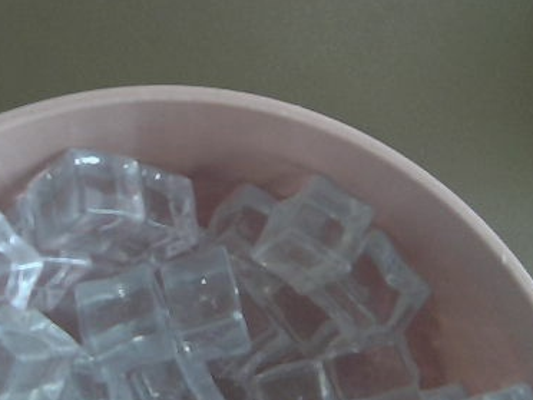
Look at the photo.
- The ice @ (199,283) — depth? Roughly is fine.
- 19 centimetres
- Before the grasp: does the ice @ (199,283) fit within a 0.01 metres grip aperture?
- no
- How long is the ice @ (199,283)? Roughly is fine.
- 3 centimetres
